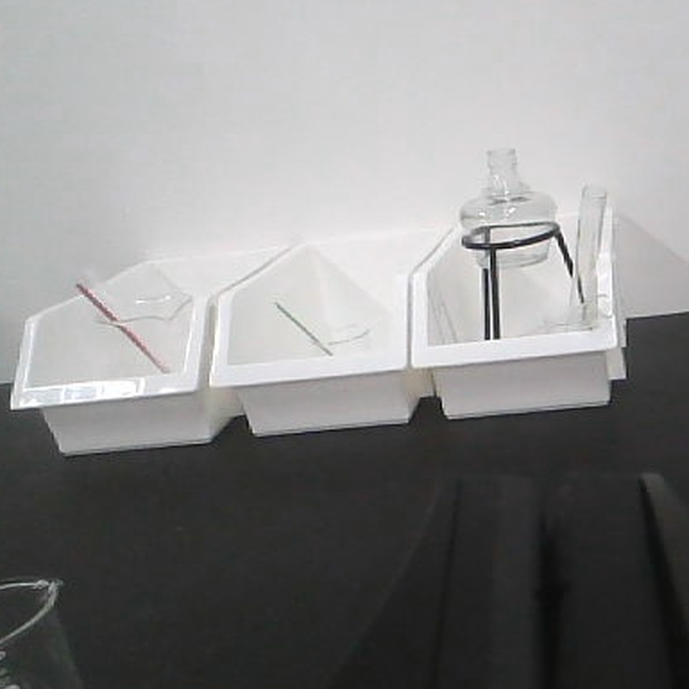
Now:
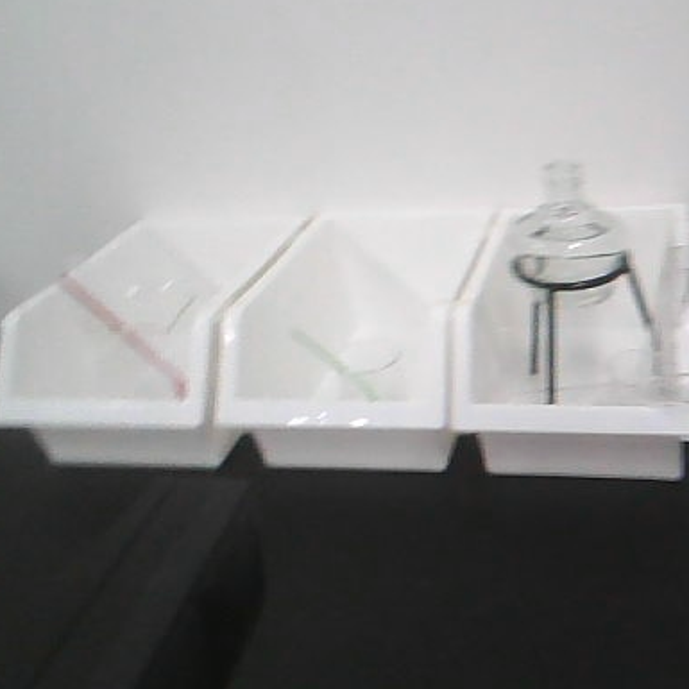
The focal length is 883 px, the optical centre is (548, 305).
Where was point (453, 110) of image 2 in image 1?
[407, 143]
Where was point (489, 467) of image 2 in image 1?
[447, 412]
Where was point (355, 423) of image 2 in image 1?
[330, 373]
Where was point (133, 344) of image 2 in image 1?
[136, 348]
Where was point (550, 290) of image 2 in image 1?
[491, 251]
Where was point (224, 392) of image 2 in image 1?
[217, 361]
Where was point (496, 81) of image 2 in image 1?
[441, 116]
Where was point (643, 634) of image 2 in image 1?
[575, 488]
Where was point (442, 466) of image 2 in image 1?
[407, 416]
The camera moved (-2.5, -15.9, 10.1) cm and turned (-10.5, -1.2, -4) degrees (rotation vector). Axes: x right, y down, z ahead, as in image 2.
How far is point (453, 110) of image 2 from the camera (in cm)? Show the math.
Match in image 1: (407, 143)
Lens distortion: small
Without the rotation = (407, 143) rotated by (10.5, 1.2, 4) degrees = (437, -41)
Disparity in y = -41 - 110 = -151 px
Pixels from centre = -41 - 305 = -346 px
Depth = (focal length × move down - pixels from centre × move ahead) / disparity = (883 × (-15.9) - (-346) × 10.1) / (-151) = (-14039.7 - (-3494.6)) / (-151) = -10545.1 / (-151) = 69.8 cm
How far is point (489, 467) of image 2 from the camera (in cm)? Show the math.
Match in image 1: (447, 412)
Lens distortion: small
Without the rotation = (447, 412) rotated by (10.5, 1.2, 4) degrees = (465, 243)
Disparity in y = 243 - 467 = -224 px
Pixels from centre = 243 - 305 = -62 px
Depth = (focal length × move down - pixels from centre × move ahead) / disparity = (883 × (-15.9) - (-62) × 10.1) / (-224) = (-14039.7 - (-626.2)) / (-224) = -13413.5 / (-224) = 59.9 cm
